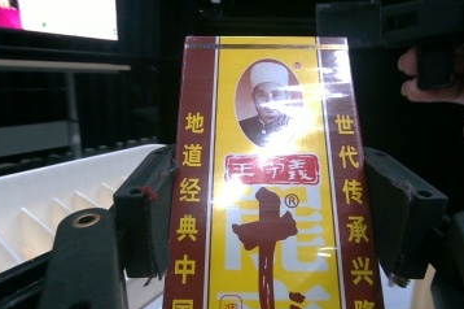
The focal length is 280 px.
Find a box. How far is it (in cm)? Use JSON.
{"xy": [270, 181], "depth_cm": 7.6}
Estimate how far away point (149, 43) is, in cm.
208.5
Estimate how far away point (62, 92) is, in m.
1.847
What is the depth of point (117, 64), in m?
1.296
